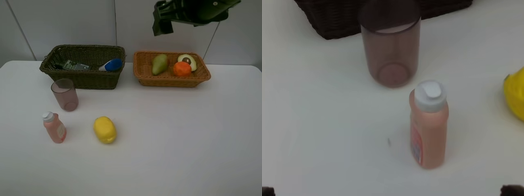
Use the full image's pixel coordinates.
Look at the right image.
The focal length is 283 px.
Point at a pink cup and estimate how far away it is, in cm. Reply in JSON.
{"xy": [389, 38], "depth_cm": 32.0}
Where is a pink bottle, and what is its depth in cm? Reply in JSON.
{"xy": [428, 124], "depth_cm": 25.9}
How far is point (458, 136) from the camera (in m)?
0.346
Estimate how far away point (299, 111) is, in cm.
38.0
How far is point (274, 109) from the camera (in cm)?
38.4
